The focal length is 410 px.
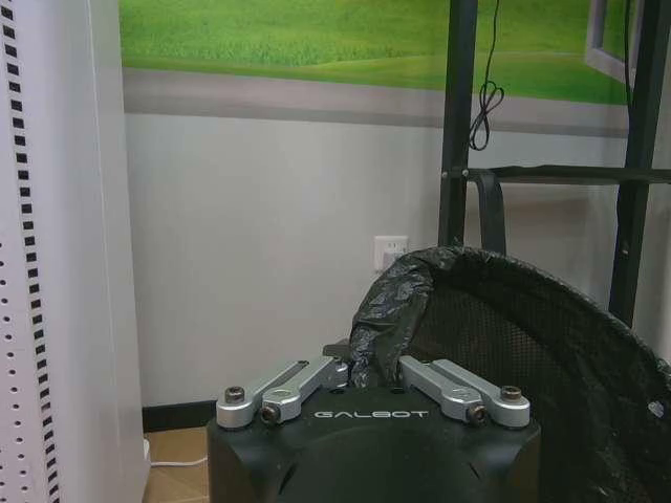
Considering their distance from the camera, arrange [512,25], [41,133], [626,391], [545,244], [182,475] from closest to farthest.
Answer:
[626,391] < [41,133] < [182,475] < [512,25] < [545,244]

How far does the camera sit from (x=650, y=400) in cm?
25.0

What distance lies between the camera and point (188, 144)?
33.56 inches

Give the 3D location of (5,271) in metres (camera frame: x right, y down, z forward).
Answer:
(-0.280, 0.012, 0.345)

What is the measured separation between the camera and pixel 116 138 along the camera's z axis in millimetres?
545

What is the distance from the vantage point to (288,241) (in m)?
0.937

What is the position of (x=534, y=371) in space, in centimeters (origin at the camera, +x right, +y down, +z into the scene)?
(13.6, 7.9, 28.2)

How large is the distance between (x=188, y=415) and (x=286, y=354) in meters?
0.260

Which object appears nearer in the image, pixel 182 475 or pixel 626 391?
pixel 626 391

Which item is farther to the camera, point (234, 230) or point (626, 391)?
point (234, 230)

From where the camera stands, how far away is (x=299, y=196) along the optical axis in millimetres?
927

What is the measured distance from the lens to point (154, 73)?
0.817 meters

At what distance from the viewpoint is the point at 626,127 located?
111.6 cm

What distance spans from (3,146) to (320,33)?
2.349 ft

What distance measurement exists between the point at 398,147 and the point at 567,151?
1.578ft

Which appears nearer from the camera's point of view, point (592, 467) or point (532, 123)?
point (592, 467)

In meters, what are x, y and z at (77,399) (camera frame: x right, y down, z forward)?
(-0.252, 0.138, 0.396)

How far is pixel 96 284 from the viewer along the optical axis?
1.449ft

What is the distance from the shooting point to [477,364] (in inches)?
11.06

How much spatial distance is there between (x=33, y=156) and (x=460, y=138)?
0.734 meters

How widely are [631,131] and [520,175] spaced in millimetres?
517

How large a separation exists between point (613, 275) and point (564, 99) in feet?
1.562

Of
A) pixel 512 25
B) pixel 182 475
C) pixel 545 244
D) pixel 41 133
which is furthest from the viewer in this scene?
pixel 545 244
